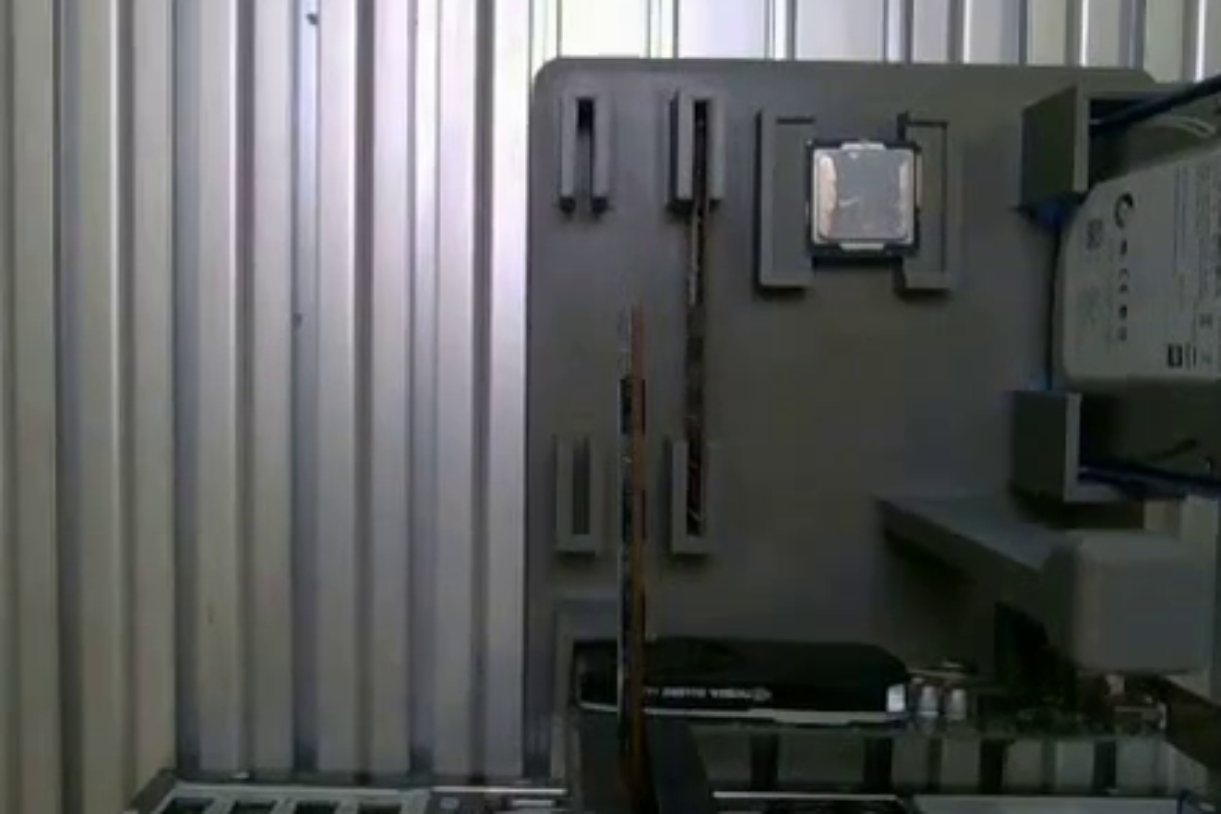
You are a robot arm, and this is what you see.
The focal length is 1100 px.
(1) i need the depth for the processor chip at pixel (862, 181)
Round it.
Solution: 34 cm
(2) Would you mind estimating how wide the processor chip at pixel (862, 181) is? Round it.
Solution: 3 cm
